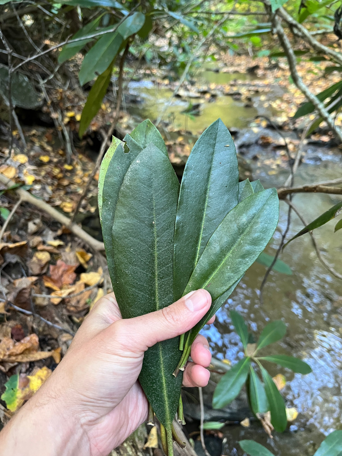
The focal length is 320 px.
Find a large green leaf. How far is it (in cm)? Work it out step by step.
Position in the image: (147, 265)
Opposite edges: (143, 151), (166, 427)
Size in pixels = √((166 − 143)² + (427 − 151)²) = 277 px
True size ≈ 20.5 cm
Distance from the camera = focal length × true size / size in pixels = 320 × 20.5 / 277 = 23.7 cm
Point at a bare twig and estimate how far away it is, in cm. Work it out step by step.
Position in the image: (108, 134)
Opposite edges: (71, 221), (128, 42)
Size in pixels = √((128 − 71)² + (221 − 42)²) = 188 px
True size ≈ 26.5 cm
Distance from the camera = focal length × true size / size in pixels = 320 × 26.5 / 188 = 45.1 cm
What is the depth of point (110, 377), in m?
0.257
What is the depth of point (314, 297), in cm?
60.5
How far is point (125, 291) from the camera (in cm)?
24.2
